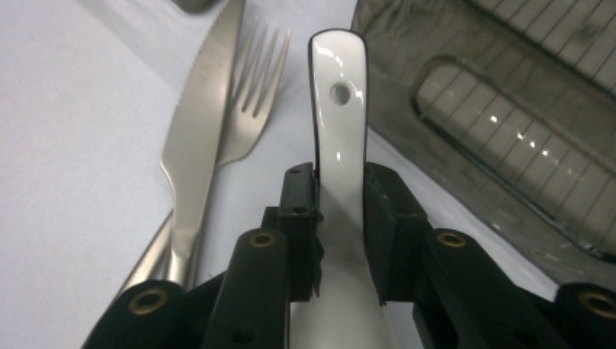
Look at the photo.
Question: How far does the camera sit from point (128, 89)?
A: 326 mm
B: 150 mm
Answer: B

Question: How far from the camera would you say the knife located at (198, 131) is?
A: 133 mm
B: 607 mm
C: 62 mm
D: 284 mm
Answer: A

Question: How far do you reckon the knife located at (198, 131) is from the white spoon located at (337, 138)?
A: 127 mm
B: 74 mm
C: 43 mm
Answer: B

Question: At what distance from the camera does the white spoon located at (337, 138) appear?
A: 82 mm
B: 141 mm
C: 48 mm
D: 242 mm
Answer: A

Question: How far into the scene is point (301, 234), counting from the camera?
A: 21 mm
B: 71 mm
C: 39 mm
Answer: B

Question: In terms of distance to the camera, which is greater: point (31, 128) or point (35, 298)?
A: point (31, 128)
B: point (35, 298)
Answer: A

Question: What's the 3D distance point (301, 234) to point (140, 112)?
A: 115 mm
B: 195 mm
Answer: A

